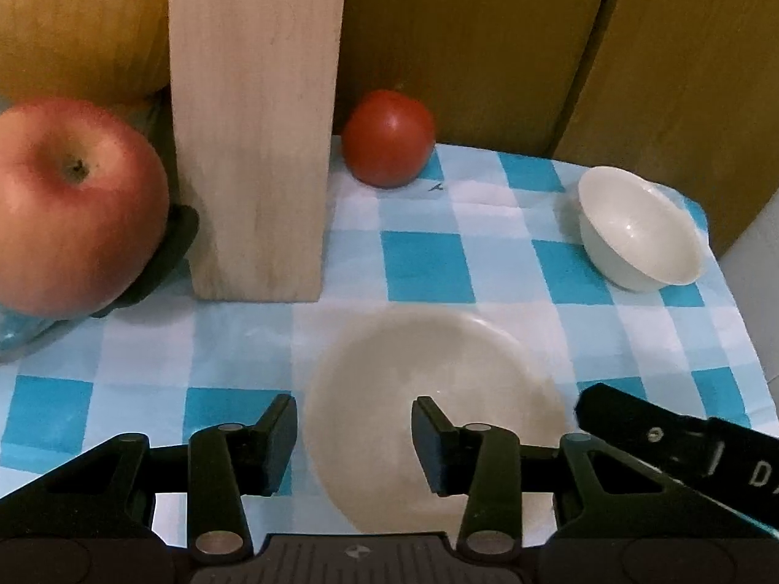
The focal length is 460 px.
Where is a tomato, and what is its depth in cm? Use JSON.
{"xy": [387, 138], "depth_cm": 28.5}
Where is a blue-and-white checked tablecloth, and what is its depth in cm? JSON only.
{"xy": [420, 266], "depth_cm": 28.3}
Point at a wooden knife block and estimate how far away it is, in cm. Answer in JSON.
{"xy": [259, 131], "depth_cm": 18.5}
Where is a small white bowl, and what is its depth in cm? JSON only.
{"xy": [640, 236], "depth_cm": 31.5}
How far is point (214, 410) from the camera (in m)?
0.217
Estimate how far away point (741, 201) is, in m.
0.404
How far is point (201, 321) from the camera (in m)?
0.244
